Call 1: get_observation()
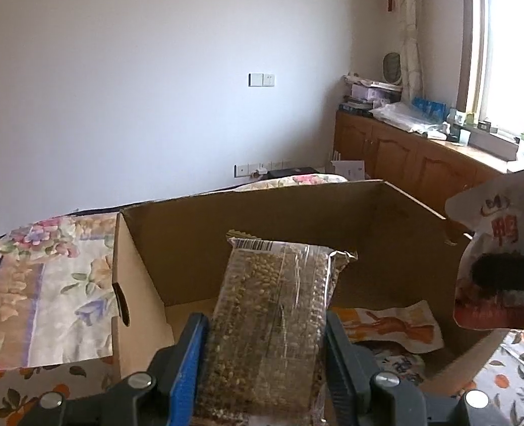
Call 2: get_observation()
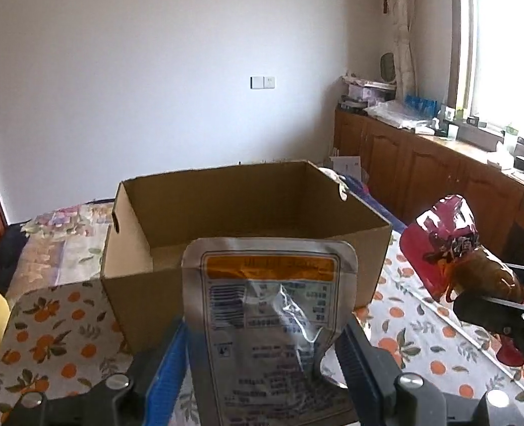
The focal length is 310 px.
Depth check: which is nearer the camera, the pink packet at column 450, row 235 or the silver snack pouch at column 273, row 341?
The silver snack pouch.
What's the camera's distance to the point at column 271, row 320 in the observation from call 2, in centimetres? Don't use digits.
Ten centimetres.
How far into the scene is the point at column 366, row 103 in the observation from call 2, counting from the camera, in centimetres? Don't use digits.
One hundred ninety-six centimetres.
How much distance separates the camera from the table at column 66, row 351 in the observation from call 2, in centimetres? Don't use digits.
Twenty-nine centimetres.
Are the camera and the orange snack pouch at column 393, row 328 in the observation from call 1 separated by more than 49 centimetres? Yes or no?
No.
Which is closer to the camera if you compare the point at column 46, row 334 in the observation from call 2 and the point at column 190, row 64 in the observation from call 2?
The point at column 46, row 334 in the observation from call 2.
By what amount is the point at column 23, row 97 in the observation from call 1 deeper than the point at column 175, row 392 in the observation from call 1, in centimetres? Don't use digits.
One hundred twenty centimetres.
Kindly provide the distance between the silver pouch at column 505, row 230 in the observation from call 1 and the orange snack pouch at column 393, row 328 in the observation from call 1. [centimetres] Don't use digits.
Eighteen centimetres.
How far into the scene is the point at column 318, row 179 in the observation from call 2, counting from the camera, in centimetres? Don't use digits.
Forty-eight centimetres.
